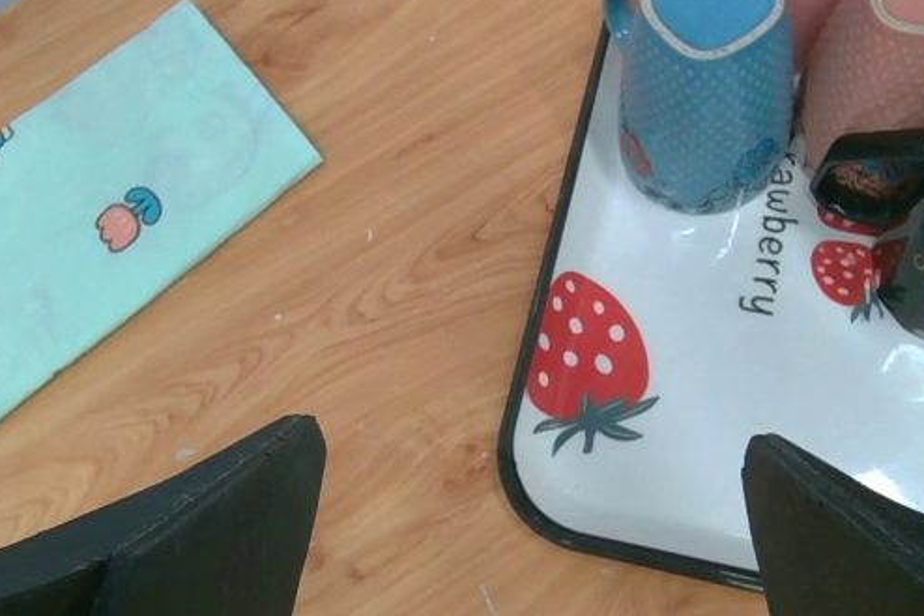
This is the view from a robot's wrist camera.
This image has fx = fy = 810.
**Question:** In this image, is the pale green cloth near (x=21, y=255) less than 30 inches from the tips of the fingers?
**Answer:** Yes.

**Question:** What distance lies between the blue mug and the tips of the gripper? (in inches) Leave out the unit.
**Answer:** 8.6

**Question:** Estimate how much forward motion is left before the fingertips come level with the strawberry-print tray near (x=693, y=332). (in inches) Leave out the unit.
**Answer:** 6.6

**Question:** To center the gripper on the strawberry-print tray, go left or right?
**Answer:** right

